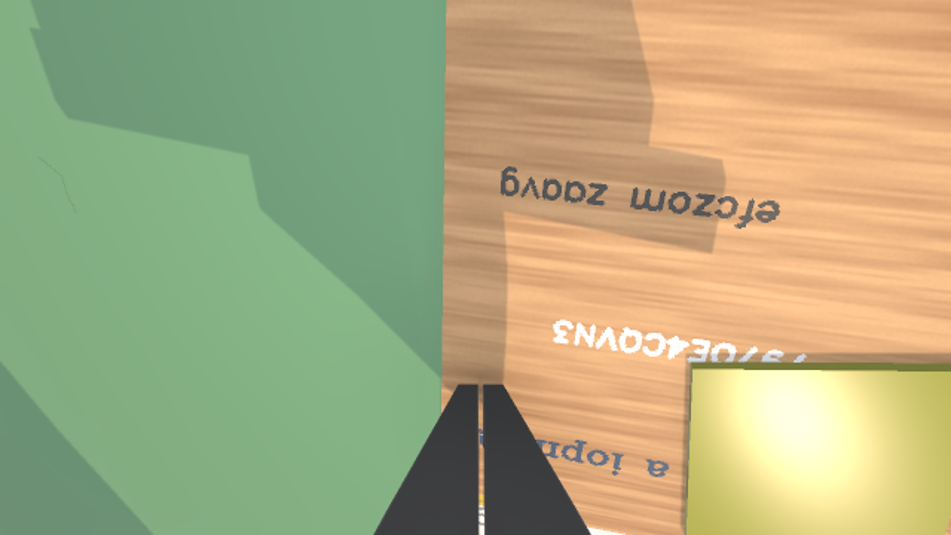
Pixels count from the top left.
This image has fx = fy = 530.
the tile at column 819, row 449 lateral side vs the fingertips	right
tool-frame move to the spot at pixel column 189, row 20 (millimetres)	left 60 / up 85 / forward 16
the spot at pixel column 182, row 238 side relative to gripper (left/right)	left
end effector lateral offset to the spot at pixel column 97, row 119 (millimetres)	left 89
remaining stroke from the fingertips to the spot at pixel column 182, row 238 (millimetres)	18
